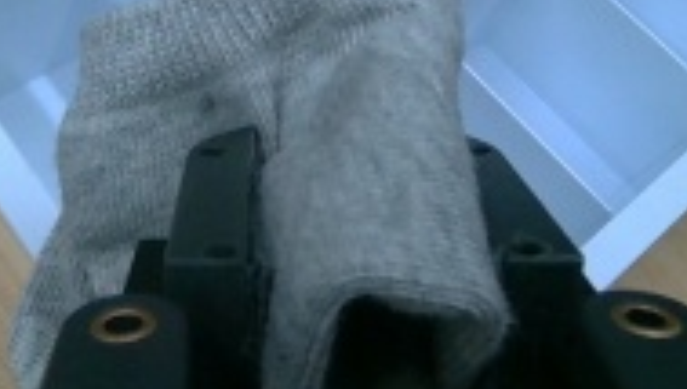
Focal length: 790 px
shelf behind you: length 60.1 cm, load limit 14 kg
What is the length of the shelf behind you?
60.1 cm
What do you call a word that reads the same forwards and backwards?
A palindrome.
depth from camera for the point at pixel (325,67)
The point at pixel (325,67) appears at a camera distance of 0.099m.
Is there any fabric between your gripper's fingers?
Yes, there is.
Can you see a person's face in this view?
No, there's no face in view.
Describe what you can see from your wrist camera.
Two dark gripper fingers are around a piece of grey knitted fabric that looks like a sock, with more of the fabric hanging to the left. Behind it is a pale, bluish-white container with divided compartments, and bits of a wood-coloured surface show at the edges.
